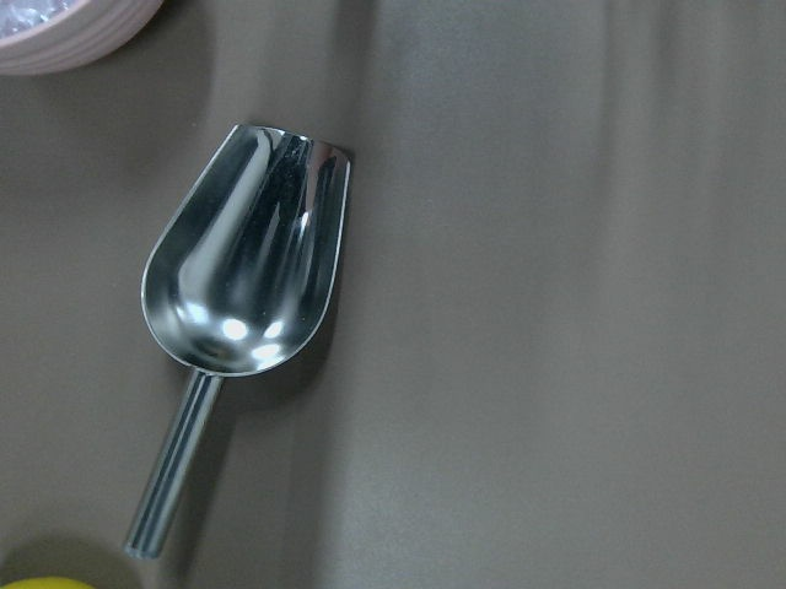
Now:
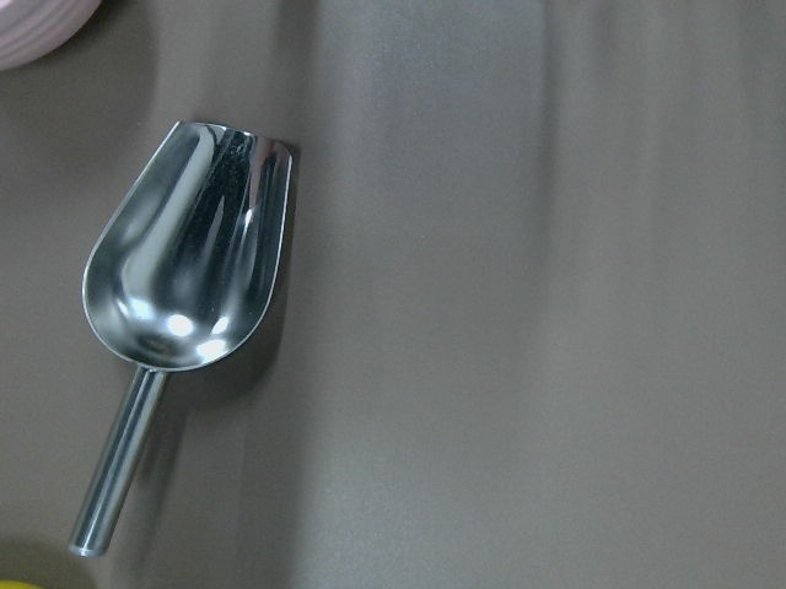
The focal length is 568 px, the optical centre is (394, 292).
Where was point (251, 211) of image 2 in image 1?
[306, 216]
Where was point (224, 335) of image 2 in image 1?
[278, 340]
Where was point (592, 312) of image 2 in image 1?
[648, 325]
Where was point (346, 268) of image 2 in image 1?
[399, 274]
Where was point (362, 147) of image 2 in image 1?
[417, 153]
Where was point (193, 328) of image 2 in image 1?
[247, 332]
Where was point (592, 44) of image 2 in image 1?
[653, 52]
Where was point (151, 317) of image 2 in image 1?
[206, 320]
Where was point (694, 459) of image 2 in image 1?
[749, 477]
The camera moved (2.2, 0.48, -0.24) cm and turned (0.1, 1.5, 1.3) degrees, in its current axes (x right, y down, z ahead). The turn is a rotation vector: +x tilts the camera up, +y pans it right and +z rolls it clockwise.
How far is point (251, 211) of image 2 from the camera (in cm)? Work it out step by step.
Match in image 1: (306, 216)
Lens distortion: small
With the camera's turn undone = (306, 216) rotated by (-0.1, -1.5, -1.3) degrees = (289, 219)
Disparity in x = 289 - 251 = 38 px
Pixels from centre = 289 - 394 = -105 px
Depth = (focal length * move right - pixels from centre * move ahead) / disparity = (568 * 2.2 - (-105) * (-0.24)) / 38 = (1249.6 - 25.2) / 38 = 1224.4 / 38 = 32.2 cm
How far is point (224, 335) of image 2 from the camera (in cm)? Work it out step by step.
Match in image 1: (278, 340)
Lens distortion: small
With the camera's turn undone = (278, 340) rotated by (-0.1, -1.5, -1.3) degrees = (264, 344)
Disparity in x = 264 - 224 = 40 px
Pixels from centre = 264 - 394 = -130 px
Depth = (focal length * move right - pixels from centre * move ahead) / disparity = (568 * 2.2 - (-130) * (-0.24)) / 40 = (1249.6 - 31.2) / 40 = 1218.4 / 40 = 30.5 cm
